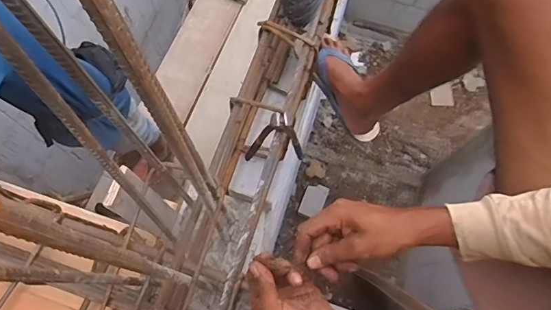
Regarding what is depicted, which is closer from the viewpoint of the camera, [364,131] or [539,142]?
[539,142]

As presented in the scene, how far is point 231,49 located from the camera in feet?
9.098

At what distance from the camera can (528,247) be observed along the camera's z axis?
0.447 metres

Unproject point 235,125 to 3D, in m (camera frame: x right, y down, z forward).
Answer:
(-0.071, -0.053, 0.764)

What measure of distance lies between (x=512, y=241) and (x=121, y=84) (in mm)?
1065

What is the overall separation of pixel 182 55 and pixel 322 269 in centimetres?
240.5

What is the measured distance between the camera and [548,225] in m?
0.436

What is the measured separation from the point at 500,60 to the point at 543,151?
0.113 metres

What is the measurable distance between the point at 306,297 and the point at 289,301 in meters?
0.022

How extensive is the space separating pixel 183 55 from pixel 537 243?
8.218 feet

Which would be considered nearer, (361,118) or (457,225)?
(457,225)

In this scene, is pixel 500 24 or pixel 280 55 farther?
pixel 280 55

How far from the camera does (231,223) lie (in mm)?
865

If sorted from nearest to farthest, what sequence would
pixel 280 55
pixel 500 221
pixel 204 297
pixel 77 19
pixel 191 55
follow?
1. pixel 500 221
2. pixel 204 297
3. pixel 280 55
4. pixel 77 19
5. pixel 191 55

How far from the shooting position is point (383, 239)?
1.541ft

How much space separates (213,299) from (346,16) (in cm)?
178.4

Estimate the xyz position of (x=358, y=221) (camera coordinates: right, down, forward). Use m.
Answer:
(0.090, 0.073, 0.477)

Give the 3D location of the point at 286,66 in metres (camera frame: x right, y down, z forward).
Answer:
(0.024, -0.197, 0.960)

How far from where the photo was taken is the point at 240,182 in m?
0.902

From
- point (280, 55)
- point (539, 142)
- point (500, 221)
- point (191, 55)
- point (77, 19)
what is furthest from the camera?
point (191, 55)

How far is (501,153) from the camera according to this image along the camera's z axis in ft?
1.830

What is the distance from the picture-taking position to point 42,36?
0.958 ft

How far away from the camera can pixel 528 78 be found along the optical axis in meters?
0.481
